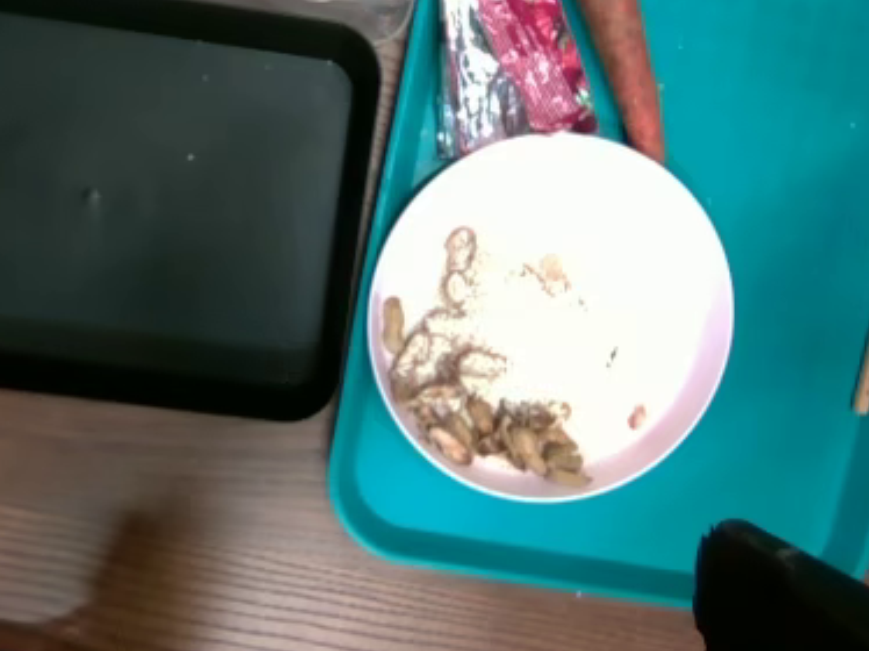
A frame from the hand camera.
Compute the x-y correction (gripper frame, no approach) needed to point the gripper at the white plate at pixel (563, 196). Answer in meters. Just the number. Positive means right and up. 0.113, -0.057
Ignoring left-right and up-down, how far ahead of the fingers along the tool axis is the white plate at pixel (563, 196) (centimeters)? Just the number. 29.3
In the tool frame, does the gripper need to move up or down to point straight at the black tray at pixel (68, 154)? down
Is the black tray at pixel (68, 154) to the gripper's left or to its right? left
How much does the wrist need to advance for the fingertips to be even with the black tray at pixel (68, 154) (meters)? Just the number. 0.294
